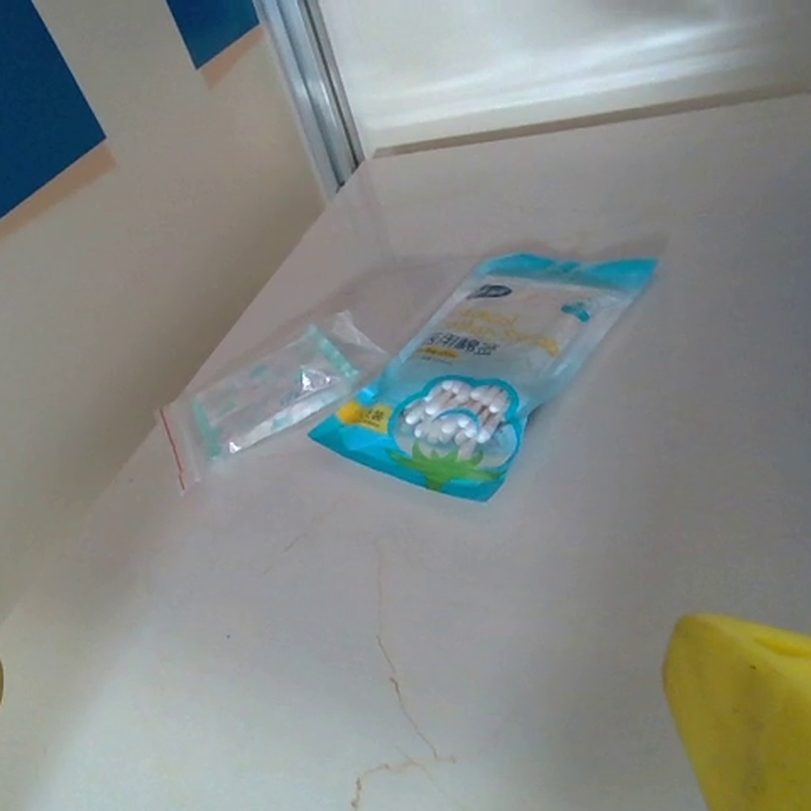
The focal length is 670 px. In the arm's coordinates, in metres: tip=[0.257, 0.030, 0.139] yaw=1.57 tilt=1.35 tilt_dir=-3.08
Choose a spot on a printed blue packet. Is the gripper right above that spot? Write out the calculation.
Printed blue packet: pixel (440, 423)
Where the gripper would land: below the picture
Offset right in the picture: about 0.017 m
Offset up in the picture: about 0.170 m
Picture right, in the arm's axes = (cos(yaw), sin(yaw)) = (cos(1.57), sin(1.57)) = (0.001, 1.000)
Picture up, in the arm's axes = (-sin(yaw), cos(yaw)) = (-1.000, 0.001)
Move = offset right * picture right + offset up * picture up = 0.017 * (0.001, 1.000) + 0.170 * (-1.000, 0.001) = (-0.170, 0.017) m
Target = tip + move = (0.257, 0.030) + (-0.170, 0.017) = (0.087, 0.047) m
Distance to move = sqrt((-0.170)^2 + 0.017^2) = 0.171 m
Lined up (within 0.02 m)? 0.171 >= 0.02, so no
